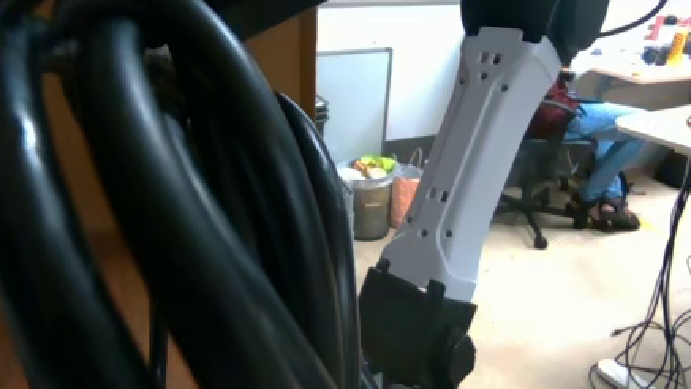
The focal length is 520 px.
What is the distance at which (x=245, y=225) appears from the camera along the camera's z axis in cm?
7.4

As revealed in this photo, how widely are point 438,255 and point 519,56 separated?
0.151m

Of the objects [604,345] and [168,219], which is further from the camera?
[604,345]

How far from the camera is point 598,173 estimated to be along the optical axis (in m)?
2.508

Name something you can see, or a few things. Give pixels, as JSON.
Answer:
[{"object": "cables", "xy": [62, 274]}]

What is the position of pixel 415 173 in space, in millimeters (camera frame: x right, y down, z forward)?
(351, -105, 2591)

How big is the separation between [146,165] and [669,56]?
303.6 cm

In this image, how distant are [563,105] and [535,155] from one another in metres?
0.686

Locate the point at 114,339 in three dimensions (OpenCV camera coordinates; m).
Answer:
(-0.026, 0.016, 0.058)

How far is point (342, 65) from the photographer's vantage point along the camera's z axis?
2.335 meters

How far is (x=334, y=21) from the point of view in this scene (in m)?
2.260

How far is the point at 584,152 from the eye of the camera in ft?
8.370

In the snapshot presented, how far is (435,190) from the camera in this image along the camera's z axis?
0.380 m

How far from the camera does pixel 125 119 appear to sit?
65 millimetres

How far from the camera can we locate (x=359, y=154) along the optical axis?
8.405 feet

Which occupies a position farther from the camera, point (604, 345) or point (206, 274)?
point (604, 345)

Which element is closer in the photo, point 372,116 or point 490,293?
point 490,293

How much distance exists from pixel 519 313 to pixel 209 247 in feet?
6.739
